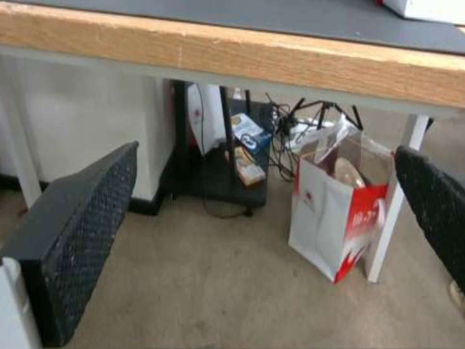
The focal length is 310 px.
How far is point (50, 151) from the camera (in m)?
1.17
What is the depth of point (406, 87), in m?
0.22
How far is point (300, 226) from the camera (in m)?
1.10
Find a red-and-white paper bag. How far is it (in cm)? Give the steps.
Pixel: (337, 216)
Edge pixels: (294, 192), (384, 208)
Span in the image = sqrt((384 - 294)^2 + (208 - 192)^2) = 91 px
Physical span ≈ 28.9 cm
Distance from the camera = focal length * physical span / span in the image = 310 * 28.9 / 91 = 98.5 cm
